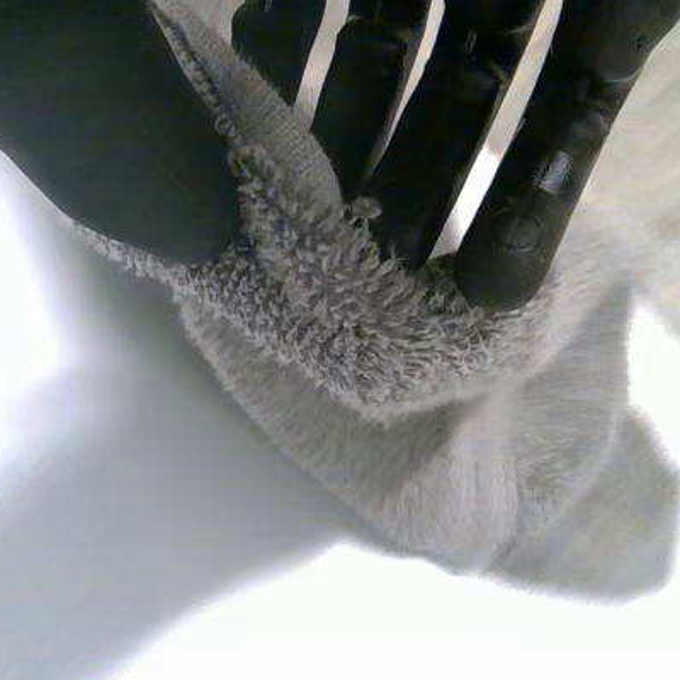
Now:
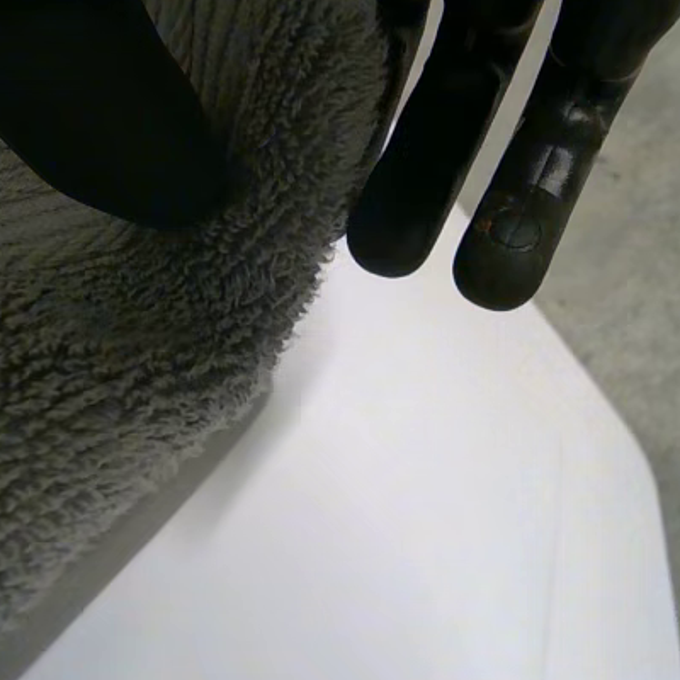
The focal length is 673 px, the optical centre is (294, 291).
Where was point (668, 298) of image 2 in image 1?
out of view
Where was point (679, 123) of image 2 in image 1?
out of view
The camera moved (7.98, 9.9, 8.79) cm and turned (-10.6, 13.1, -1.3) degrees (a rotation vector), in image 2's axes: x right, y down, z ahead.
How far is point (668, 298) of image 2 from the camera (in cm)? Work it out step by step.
Match in image 1: out of view, so can't triangulate
Estimated depth ≈ 55.8 cm
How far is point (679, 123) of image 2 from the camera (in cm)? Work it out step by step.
Match in image 1: out of view, so can't triangulate
Estimated depth ≈ 50.2 cm
